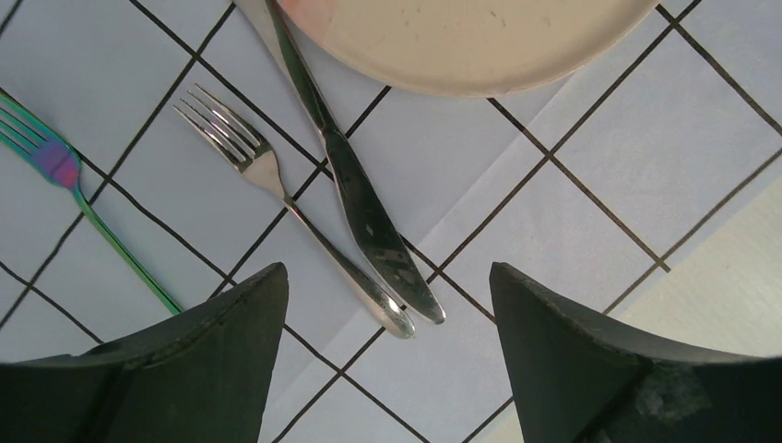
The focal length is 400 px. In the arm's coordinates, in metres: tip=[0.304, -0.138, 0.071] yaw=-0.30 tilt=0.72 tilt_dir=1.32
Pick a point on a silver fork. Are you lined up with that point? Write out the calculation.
Silver fork: pixel (245, 148)
Where the gripper would land, going straight down: (394, 238)
Error right in the picture ≈ -0.076 m
Error up in the picture ≈ 0.048 m
Picture right, in the arm's axes = (cos(yaw), sin(yaw)) = (cos(-0.30), sin(-0.30)) = (0.955, -0.296)
Picture up, in the arm's axes = (-sin(yaw), cos(yaw)) = (0.296, 0.955)
Move = error right × picture right + error up × picture up = -0.076 × (0.955, -0.296) + 0.048 × (0.296, 0.955) = (-0.058, 0.068) m
Goal = tip + move = (0.304, -0.138) + (-0.058, 0.068) = (0.246, -0.070) m
Length of the move = √((-0.058)² + 0.068²) = 0.089 m
Lined up (within 0.02 m)? 0.089 ≥ 0.02, so no
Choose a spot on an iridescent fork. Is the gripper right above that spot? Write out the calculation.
Iridescent fork: pixel (28, 136)
Where the gripper would land, going straight down: (394, 238)
Error right in the picture ≈ -0.191 m
Error up in the picture ≈ 0.054 m
Picture right, in the arm's axes = (cos(yaw), sin(yaw)) = (cos(-0.30), sin(-0.30)) = (0.955, -0.296)
Picture up, in the arm's axes = (-sin(yaw), cos(yaw)) = (0.296, 0.955)
Move = error right × picture right + error up × picture up = -0.191 × (0.955, -0.296) + 0.054 × (0.296, 0.955) = (-0.166, 0.108) m
Goal = tip + move = (0.304, -0.138) + (-0.166, 0.108) = (0.138, -0.030) m
Length of the move = √((-0.166)² + 0.108²) = 0.198 m
Lined up (within 0.02 m)? 0.198 ≥ 0.02, so no
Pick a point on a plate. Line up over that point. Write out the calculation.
Plate: pixel (463, 48)
Where the gripper would land, going straight down: (394, 238)
Error right in the picture ≈ 0.033 m
Error up in the picture ≈ 0.092 m
Picture right, in the arm's axes = (cos(yaw), sin(yaw)) = (cos(-0.30), sin(-0.30)) = (0.955, -0.296)
Picture up, in the arm's axes = (-sin(yaw), cos(yaw)) = (0.296, 0.955)
Move = error right × picture right + error up × picture up = 0.033 × (0.955, -0.296) + 0.092 × (0.296, 0.955) = (0.059, 0.078) m
Goal = tip + move = (0.304, -0.138) + (0.059, 0.078) = (0.363, -0.060) m
Length of the move = √(0.059² + 0.078²) = 0.098 m
Lined up before the move (within 0.02 m)? 0.098 ≥ 0.02, so no
